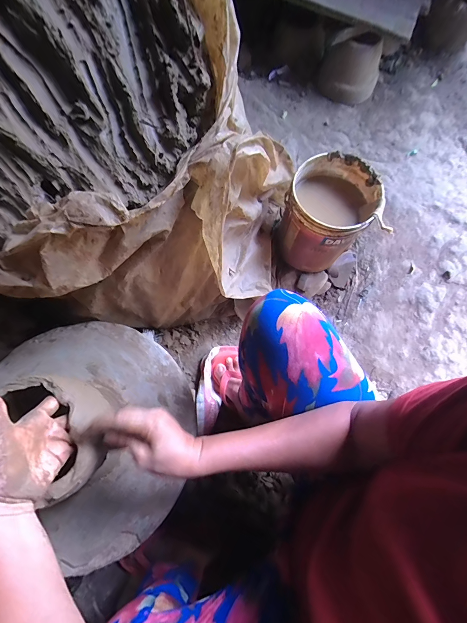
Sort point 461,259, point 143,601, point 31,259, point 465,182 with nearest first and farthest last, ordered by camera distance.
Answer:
point 31,259 → point 143,601 → point 461,259 → point 465,182

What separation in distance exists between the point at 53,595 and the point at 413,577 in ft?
0.887

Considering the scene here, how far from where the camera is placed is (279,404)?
380 millimetres

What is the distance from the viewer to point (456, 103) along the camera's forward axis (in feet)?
2.957

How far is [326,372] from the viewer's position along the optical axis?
14.00 inches

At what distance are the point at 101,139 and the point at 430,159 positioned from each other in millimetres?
912

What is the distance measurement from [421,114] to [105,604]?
4.905ft

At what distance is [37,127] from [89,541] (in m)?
0.547

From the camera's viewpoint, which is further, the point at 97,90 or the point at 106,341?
the point at 106,341

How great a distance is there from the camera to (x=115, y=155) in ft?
1.209

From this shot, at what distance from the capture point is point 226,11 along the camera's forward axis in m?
0.334

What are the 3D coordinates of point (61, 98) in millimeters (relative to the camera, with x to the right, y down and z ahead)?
(-207, -257, 353)

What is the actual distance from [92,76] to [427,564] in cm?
56.5

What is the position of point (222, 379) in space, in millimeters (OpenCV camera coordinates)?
(-26, 161, 693)

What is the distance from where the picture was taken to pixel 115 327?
1.705ft

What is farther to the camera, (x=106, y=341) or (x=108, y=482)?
(x=106, y=341)

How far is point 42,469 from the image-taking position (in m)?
0.299

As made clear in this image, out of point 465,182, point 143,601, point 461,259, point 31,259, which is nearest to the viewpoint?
point 31,259

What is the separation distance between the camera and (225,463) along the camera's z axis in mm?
333

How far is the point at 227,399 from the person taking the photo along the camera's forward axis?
0.682 meters

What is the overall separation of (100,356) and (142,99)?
0.385m

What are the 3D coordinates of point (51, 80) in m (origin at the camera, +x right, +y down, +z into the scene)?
(-0.217, -0.276, 0.350)

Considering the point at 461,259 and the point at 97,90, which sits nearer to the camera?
the point at 97,90
